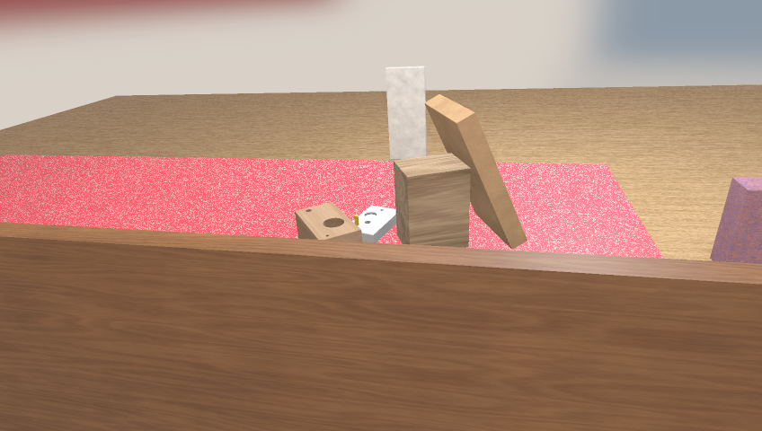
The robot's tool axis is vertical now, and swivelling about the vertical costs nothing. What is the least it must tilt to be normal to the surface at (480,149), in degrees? 90
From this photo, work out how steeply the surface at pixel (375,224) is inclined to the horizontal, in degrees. 0
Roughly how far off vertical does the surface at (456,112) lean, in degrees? 66
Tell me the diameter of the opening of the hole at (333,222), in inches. 1.3
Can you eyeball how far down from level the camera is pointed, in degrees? 25
